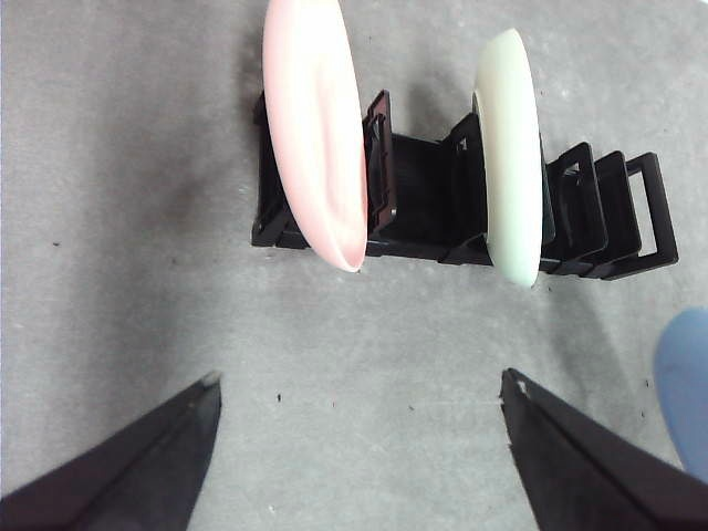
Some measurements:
Looking at the image, how far left or right of the fingertips is the rack at [465, 211]?
=> 9 centimetres right.
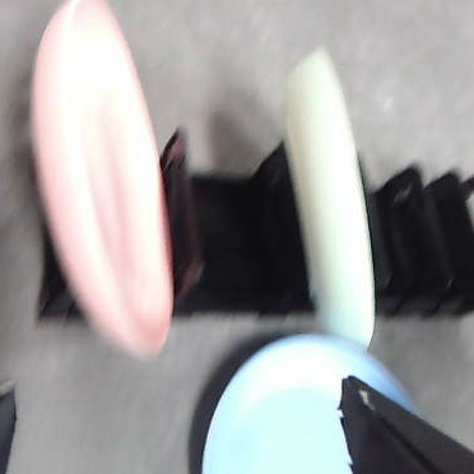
Looking at the image, how far left or right of the fingertips is the rack at [450, 245]?
=> 23 centimetres right.
